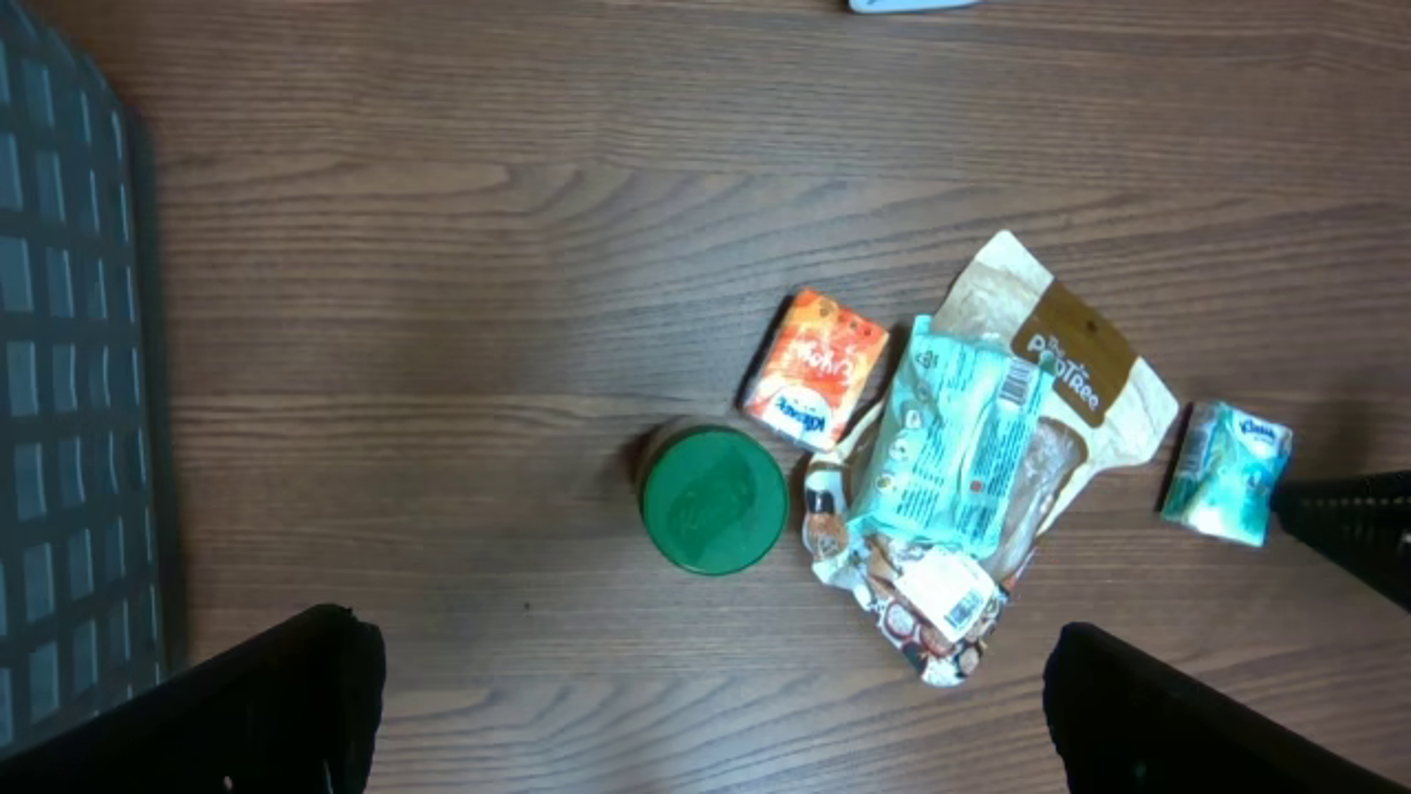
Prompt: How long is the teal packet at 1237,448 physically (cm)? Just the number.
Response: 7

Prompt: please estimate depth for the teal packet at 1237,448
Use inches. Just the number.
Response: 16

